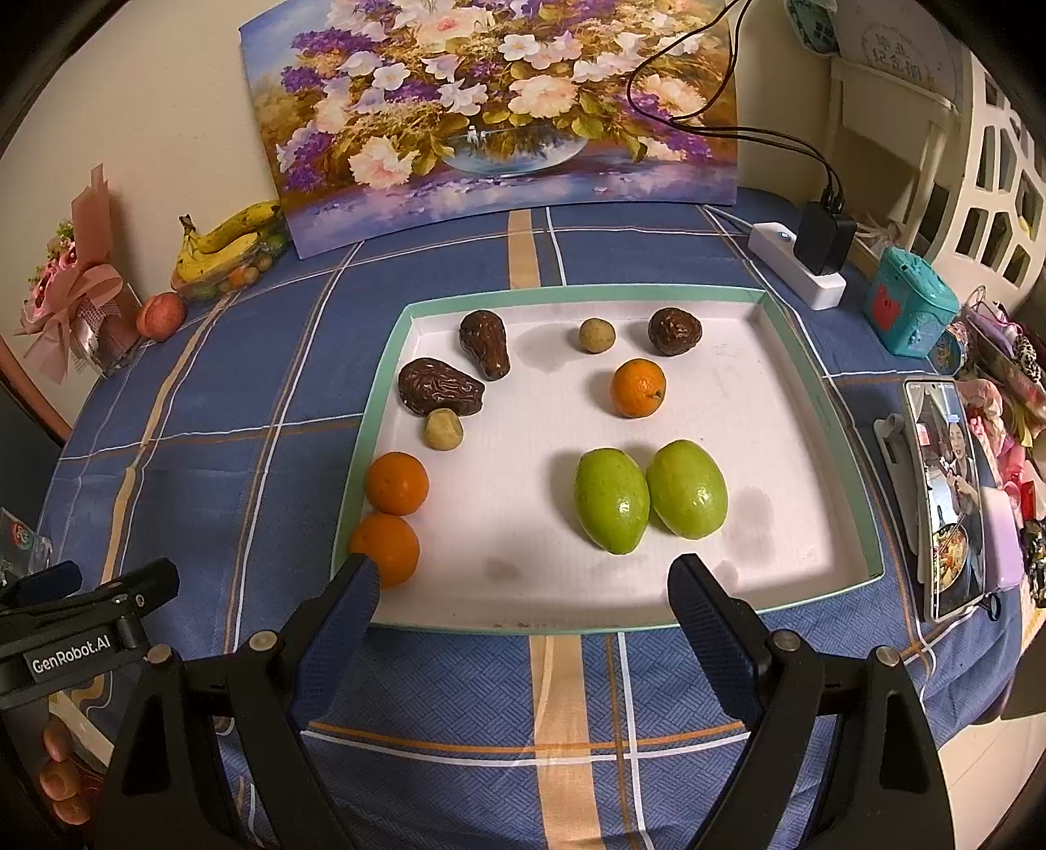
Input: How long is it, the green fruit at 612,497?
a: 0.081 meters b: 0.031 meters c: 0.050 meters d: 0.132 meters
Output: c: 0.050 meters
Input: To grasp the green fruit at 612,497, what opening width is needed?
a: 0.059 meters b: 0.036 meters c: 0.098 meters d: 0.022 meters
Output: b: 0.036 meters
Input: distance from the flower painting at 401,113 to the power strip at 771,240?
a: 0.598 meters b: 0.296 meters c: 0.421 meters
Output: c: 0.421 meters
